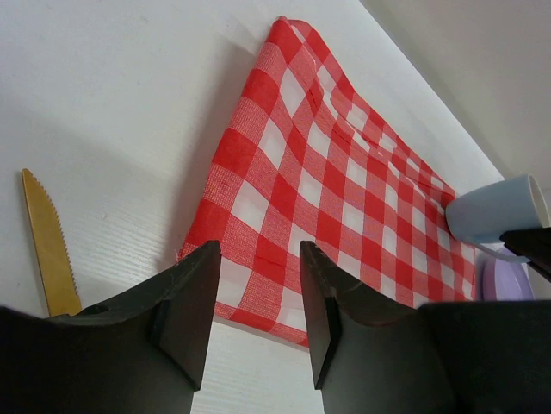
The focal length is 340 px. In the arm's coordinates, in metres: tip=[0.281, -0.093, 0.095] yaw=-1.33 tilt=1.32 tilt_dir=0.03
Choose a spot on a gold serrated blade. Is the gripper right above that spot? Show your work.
Gold serrated blade: pixel (60, 288)
Where the gripper would land: (180, 275)
Error right in the image ≈ -0.064 m
Error up in the image ≈ -0.014 m
Image right, in the arm's axes = (cos(yaw), sin(yaw)) = (cos(-1.33), sin(-1.33)) = (0.238, -0.971)
Image up, in the arm's axes = (-sin(yaw), cos(yaw)) = (0.971, 0.238)
Move = error right · image right + error up · image up = -0.064 · (0.238, -0.971) + (-0.014) · (0.971, 0.238) = (-0.029, 0.059) m
Target = tip + move = (0.281, -0.093) + (-0.029, 0.059) = (0.252, -0.034) m
Distance to move = √((-0.029)² + 0.059²) = 0.066 m
Lined up (within 0.02 m)? 0.066 ≥ 0.02, so no
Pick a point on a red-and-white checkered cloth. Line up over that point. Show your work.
Red-and-white checkered cloth: pixel (311, 166)
Where the gripper would land: (180, 275)
Error right in the image ≈ 0.112 m
Error up in the image ≈ 0.112 m
Image right, in the arm's axes = (cos(yaw), sin(yaw)) = (cos(-1.33), sin(-1.33)) = (0.238, -0.971)
Image up, in the arm's axes = (-sin(yaw), cos(yaw)) = (0.971, 0.238)
Move = error right · image right + error up · image up = 0.112 · (0.238, -0.971) + 0.112 · (0.971, 0.238) = (0.135, -0.082) m
Target = tip + move = (0.281, -0.093) + (0.135, -0.082) = (0.416, -0.175) m
Distance to move = √(0.135² + (-0.082)²) = 0.158 m
Lined up before moving (within 0.02 m)? 0.158 ≥ 0.02, so no
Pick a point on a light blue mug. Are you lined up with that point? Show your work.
Light blue mug: pixel (500, 207)
Where the gripper would land: (180, 275)
Error right in the image ≈ 0.370 m
Error up in the image ≈ 0.111 m
Image right, in the arm's axes = (cos(yaw), sin(yaw)) = (cos(-1.33), sin(-1.33)) = (0.238, -0.971)
Image up, in the arm's axes = (-sin(yaw), cos(yaw)) = (0.971, 0.238)
Move = error right · image right + error up · image up = 0.370 · (0.238, -0.971) + 0.111 · (0.971, 0.238) = (0.196, -0.333) m
Target = tip + move = (0.281, -0.093) + (0.196, -0.333) = (0.477, -0.426) m
Distance to move = √(0.196² + (-0.333)²) = 0.386 m
Lined up (within 0.02 m)? 0.386 ≥ 0.02, so no
